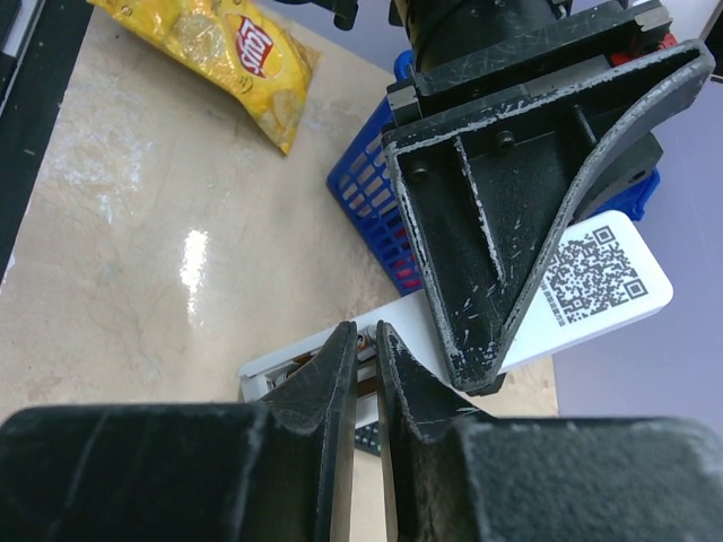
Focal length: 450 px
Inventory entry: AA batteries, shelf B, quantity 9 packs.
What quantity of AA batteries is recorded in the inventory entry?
9 packs
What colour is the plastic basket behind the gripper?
Blue
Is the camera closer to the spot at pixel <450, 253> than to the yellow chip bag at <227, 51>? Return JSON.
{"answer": true}
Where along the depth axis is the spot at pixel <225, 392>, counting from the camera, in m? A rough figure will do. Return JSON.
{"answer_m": 0.42}
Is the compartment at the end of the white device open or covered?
The compartment is open, with its interior exposed.
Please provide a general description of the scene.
A black gripper is positioned above a glossy beige surface, close to a white handheld device bearing a printed square code. A bag of Lay's lies near the top of the view, and a plastic basket with a lattice of openings stands behind the gripper. A plain, pale wall is visible on the right.
